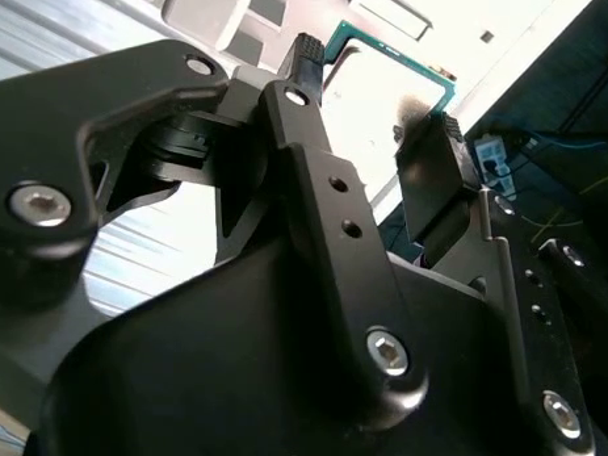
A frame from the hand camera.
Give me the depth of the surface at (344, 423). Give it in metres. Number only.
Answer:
0.067
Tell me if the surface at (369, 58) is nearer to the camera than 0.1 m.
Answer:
No.
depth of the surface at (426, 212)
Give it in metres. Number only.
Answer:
0.142
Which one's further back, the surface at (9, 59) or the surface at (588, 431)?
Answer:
surface at (9, 59)
